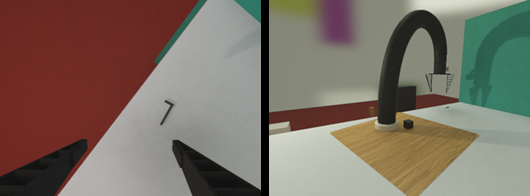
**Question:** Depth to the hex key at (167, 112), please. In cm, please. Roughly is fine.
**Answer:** Its depth is about 20 centimetres.

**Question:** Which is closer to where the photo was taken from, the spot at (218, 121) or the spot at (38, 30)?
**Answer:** The spot at (218, 121) is closest.

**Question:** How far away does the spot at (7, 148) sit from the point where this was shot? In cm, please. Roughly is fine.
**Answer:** It's roughly 126 centimetres from the lens.

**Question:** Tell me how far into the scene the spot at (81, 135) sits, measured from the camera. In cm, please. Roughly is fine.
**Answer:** About 119 centimetres from the camera.

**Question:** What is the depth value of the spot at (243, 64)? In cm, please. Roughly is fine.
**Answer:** 19 centimetres, roughly.

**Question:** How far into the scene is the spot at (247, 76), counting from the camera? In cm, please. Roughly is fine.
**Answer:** It's about 19 centimetres away.

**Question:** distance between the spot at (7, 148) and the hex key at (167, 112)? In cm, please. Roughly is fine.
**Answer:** roughly 161 centimetres

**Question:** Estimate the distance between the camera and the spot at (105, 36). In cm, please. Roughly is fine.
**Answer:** It's 105 centimetres away.

